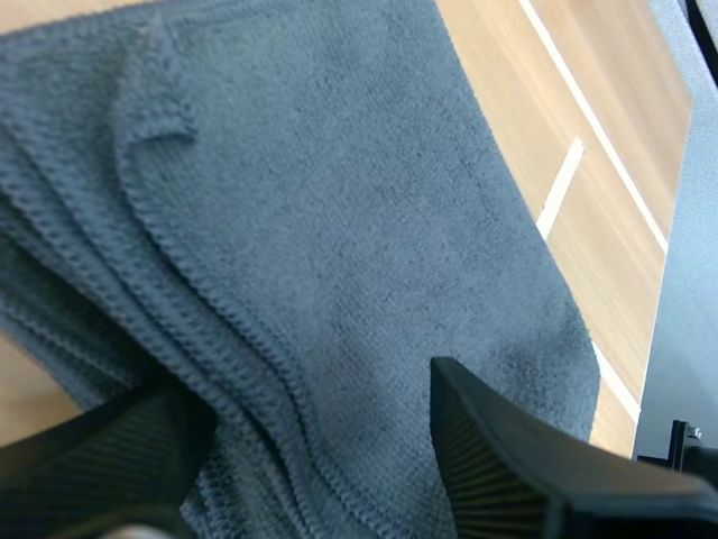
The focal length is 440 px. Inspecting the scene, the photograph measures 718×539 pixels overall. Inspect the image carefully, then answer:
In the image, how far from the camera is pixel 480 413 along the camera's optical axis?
0.08 m

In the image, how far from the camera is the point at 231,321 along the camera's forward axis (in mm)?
110

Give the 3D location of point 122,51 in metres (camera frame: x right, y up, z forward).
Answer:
(-0.059, 0.052, 0.104)

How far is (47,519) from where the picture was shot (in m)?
0.06

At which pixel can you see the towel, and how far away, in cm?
(338, 225), 14.4 cm

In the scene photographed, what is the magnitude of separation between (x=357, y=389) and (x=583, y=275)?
0.651 feet

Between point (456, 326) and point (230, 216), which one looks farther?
point (456, 326)

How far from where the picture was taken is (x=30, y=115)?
0.300 feet

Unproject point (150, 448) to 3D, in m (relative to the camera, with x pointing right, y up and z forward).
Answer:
(-0.045, -0.038, 0.090)

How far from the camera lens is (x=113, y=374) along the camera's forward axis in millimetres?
101

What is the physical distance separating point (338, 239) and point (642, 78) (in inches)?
17.01

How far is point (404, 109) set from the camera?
0.562ft

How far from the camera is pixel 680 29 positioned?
0.49 meters

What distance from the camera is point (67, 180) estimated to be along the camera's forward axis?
9.3 cm

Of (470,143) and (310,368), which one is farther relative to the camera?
(470,143)

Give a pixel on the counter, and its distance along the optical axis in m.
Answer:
[583, 147], 0.308 m

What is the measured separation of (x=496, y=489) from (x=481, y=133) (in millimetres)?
168

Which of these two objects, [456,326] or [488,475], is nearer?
[488,475]

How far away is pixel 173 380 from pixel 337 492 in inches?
2.32
